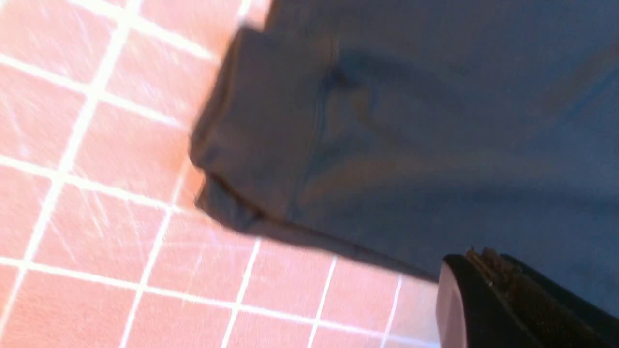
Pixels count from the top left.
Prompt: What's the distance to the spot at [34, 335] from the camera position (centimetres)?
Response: Somewhere near 18.7 cm.

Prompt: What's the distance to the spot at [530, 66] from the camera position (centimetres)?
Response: Somewhere near 33.5 cm.

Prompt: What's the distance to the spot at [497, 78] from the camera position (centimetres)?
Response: Somewhere near 31.9 cm.

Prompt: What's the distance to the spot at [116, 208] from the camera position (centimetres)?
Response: Somewhere near 20.2 cm.

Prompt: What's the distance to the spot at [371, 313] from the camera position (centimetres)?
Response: Somewhere near 26.7 cm.

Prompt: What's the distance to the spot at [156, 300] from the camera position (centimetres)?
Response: Somewhere near 21.0 cm.

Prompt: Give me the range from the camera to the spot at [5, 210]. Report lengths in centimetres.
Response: About 18.3 cm from the camera.

